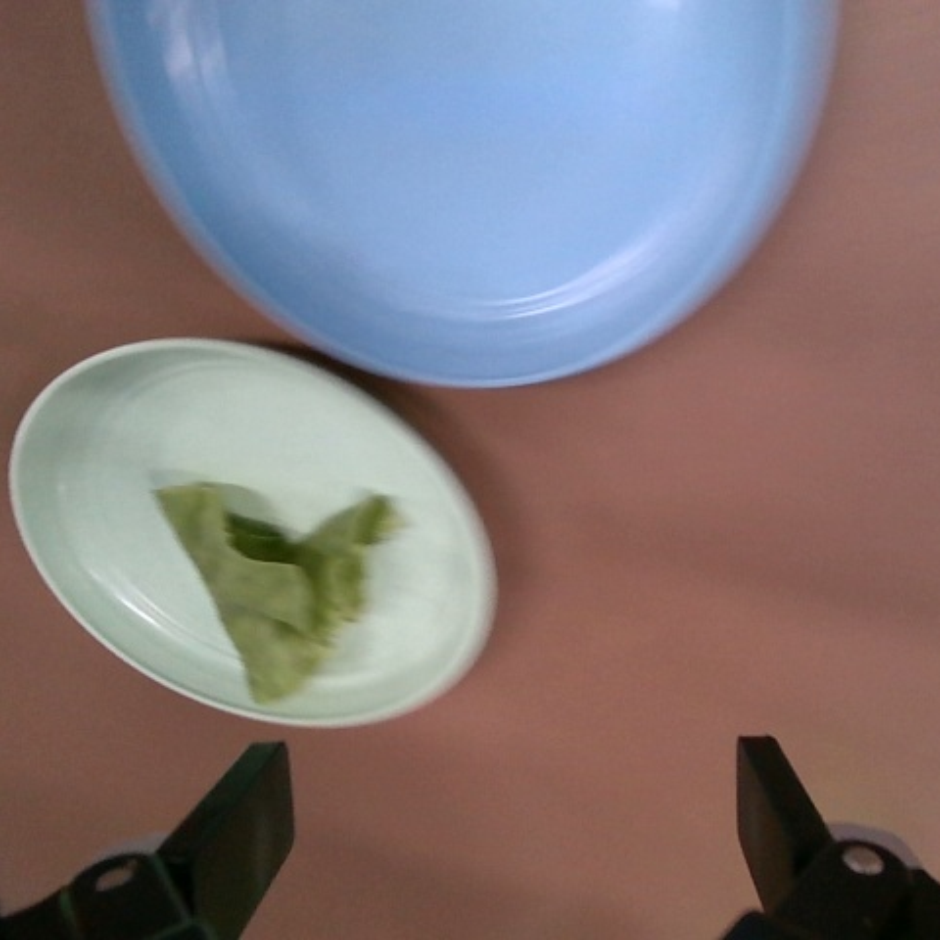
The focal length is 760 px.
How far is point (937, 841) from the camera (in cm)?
40.9
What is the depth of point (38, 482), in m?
0.31
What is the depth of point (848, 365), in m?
0.27
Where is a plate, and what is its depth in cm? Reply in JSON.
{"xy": [145, 416], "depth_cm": 30.6}
